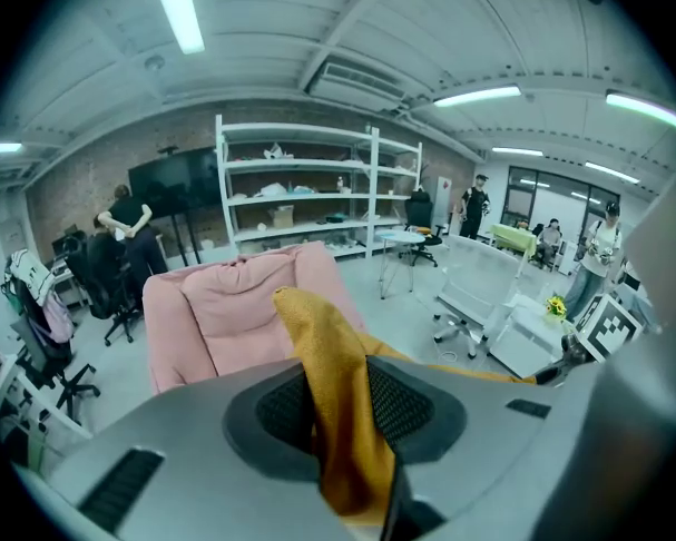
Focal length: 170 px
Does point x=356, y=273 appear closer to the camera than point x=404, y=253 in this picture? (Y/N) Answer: Y.
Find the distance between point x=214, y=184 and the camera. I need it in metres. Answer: Roughly 1.62 metres.
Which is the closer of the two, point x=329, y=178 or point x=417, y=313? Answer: Point x=417, y=313.
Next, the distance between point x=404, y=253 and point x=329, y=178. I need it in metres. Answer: Roughly 1.83 metres.
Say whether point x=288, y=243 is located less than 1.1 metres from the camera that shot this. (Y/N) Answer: N.
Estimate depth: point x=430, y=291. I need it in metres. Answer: Roughly 1.86 metres.
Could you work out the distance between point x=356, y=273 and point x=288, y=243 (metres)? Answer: Roughly 1.21 metres.
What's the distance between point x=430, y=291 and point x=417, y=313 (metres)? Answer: Roughly 0.52 metres.
